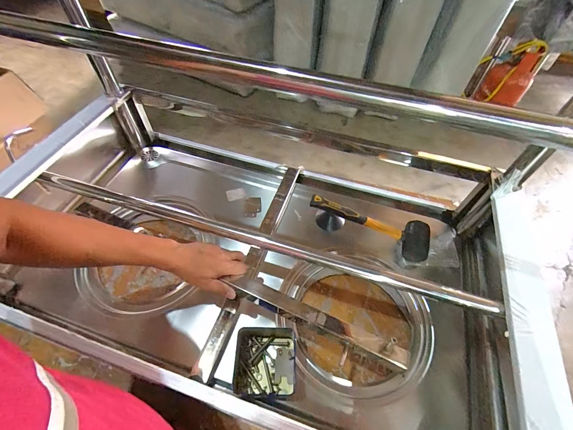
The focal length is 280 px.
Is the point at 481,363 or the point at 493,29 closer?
the point at 481,363

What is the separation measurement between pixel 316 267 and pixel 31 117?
1511 millimetres

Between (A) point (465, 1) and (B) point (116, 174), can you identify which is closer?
(B) point (116, 174)

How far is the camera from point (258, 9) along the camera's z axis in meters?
2.195

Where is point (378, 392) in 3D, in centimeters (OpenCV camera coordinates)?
(18.7, 36.0, 58.0)

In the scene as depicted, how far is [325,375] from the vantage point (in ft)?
1.993

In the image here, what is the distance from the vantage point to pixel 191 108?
0.842 metres

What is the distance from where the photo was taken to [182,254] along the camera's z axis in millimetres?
508

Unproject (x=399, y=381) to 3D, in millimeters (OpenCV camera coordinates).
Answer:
(233, 344, 590)

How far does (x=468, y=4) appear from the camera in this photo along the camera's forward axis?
1.698 meters

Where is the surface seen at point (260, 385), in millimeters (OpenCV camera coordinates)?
(-52, 342, 571)

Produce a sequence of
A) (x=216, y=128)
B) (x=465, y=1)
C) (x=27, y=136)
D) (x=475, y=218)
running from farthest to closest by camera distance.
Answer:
(x=216, y=128) > (x=465, y=1) > (x=27, y=136) > (x=475, y=218)

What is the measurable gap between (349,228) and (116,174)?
0.746 meters

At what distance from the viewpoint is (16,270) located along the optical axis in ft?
2.424

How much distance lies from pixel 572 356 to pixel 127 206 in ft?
7.223

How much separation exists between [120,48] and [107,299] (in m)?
0.577

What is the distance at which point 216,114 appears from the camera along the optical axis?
0.834 m

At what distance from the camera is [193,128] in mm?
2331

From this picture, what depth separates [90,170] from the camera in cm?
89.5

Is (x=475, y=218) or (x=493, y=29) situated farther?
(x=493, y=29)

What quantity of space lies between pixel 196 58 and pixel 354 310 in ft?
2.006

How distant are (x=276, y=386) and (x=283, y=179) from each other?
55.0cm

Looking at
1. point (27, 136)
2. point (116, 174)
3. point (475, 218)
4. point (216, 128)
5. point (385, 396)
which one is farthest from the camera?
point (216, 128)
